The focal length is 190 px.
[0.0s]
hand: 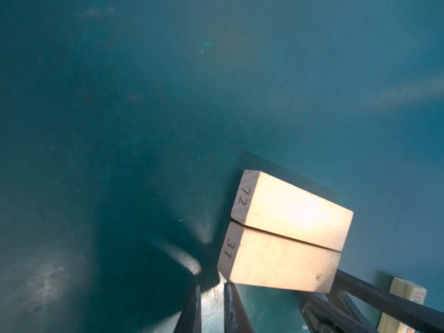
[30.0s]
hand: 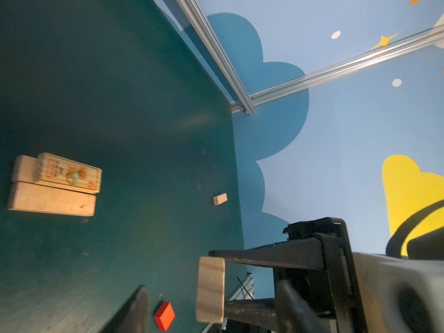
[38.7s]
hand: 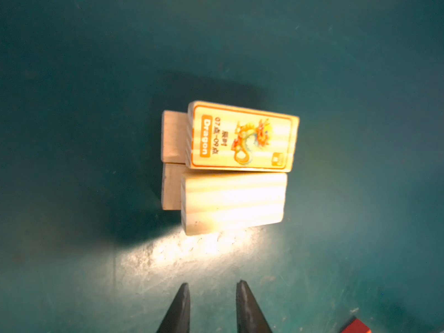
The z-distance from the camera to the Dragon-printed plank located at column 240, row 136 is 4 inches.
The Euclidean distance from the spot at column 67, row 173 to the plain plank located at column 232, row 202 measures 3 inches.
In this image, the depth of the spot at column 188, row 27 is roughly 4 inches.
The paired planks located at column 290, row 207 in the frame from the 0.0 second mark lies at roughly 4 inches from the camera.
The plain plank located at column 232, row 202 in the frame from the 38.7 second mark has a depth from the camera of 4 inches.
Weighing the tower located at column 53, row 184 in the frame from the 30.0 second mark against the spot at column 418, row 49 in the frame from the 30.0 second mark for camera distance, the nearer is the tower located at column 53, row 184 in the frame from the 30.0 second mark.
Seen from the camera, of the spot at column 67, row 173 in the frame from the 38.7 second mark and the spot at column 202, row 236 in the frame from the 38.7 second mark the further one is the spot at column 202, row 236 in the frame from the 38.7 second mark.
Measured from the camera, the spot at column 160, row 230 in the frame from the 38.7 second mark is 5 inches away.
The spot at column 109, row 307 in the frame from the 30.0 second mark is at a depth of 9 inches.
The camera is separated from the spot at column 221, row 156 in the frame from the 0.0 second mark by 4 inches.
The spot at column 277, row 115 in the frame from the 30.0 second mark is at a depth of 33 inches.
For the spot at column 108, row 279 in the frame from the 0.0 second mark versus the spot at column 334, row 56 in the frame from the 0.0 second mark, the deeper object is the spot at column 334, row 56 in the frame from the 0.0 second mark.
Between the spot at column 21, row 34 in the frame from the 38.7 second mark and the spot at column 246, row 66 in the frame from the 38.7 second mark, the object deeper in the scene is the spot at column 246, row 66 in the frame from the 38.7 second mark.
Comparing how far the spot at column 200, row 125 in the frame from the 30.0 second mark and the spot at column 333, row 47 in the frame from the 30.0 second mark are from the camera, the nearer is the spot at column 200, row 125 in the frame from the 30.0 second mark.
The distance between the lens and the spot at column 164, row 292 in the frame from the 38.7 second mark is 5 inches.
